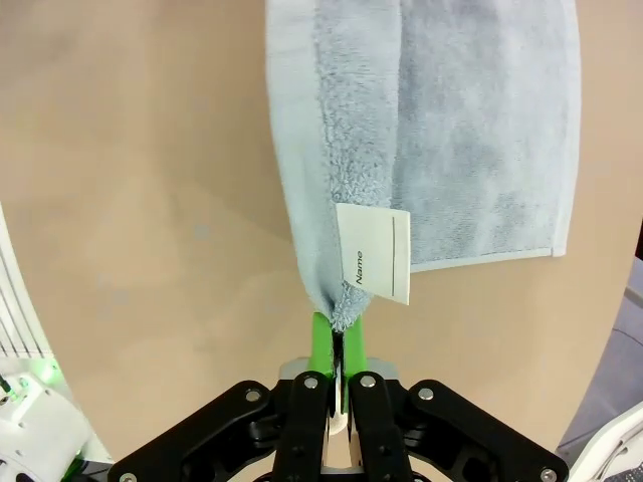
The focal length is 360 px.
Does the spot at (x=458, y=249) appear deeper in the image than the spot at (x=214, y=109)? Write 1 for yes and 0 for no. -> 1
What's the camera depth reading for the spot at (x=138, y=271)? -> Approximately 0.240m.
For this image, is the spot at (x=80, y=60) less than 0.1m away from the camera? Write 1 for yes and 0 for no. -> 0
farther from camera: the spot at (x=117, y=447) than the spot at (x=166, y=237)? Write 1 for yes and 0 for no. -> 1
